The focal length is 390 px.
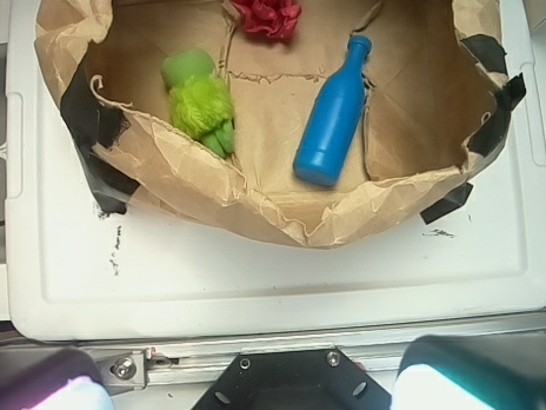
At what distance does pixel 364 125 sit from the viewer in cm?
29.1

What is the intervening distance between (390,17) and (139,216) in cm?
24.3

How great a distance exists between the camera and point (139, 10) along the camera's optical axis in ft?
0.972

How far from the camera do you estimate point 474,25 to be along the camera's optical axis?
180mm

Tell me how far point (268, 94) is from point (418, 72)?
4.44 inches

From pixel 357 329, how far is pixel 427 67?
200 mm

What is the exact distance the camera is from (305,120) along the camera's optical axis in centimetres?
29.3

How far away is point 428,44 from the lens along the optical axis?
0.992 ft

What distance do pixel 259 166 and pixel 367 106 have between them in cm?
9.1

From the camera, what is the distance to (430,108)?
0.291 meters

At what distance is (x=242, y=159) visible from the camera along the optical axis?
0.941 ft

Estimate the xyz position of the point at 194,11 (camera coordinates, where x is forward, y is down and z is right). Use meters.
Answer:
(0.300, -0.149, -0.059)

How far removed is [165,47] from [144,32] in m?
0.021

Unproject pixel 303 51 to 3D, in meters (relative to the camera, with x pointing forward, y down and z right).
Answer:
(0.303, -0.117, 0.023)

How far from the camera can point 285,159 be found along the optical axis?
0.945 ft

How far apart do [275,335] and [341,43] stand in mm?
223

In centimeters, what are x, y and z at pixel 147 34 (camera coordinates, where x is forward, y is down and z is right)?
(29.5, -13.1, -9.5)

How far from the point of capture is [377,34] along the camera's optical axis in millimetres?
307
